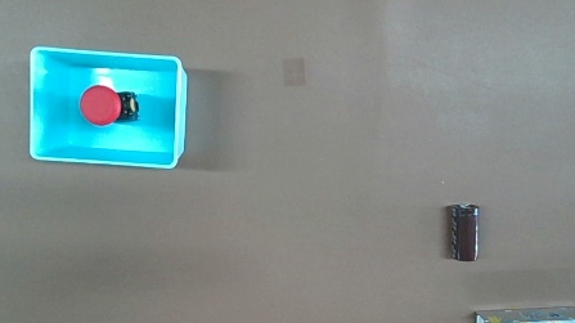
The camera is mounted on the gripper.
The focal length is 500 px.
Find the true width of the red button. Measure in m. around 0.038 metres
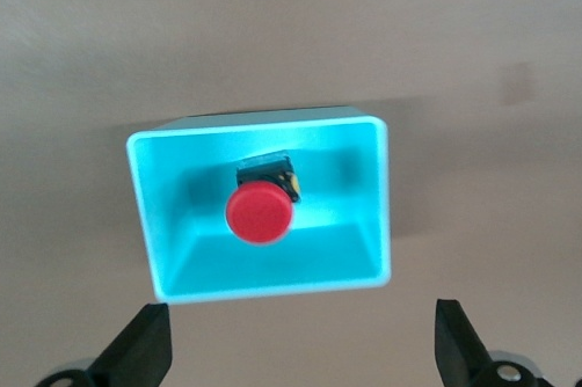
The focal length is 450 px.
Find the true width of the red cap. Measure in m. around 0.037 metres
